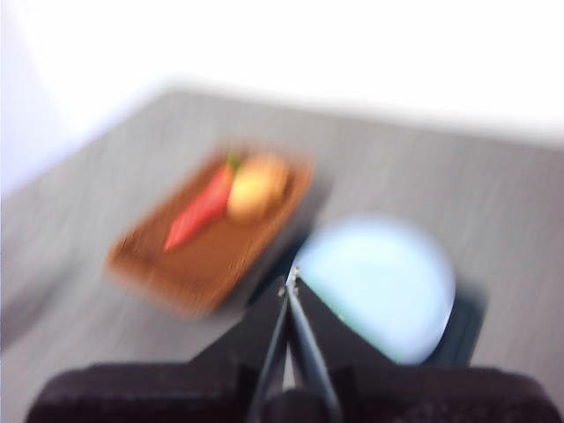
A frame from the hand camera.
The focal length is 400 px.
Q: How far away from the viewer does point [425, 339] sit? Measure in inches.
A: ~17.2 in.
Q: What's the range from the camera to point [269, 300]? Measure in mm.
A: ~108 mm.
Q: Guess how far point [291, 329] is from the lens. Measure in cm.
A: ~11.6 cm.
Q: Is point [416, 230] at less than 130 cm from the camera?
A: Yes.
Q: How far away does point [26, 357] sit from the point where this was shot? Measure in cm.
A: ~51.3 cm.
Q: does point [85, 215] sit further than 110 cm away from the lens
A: No.
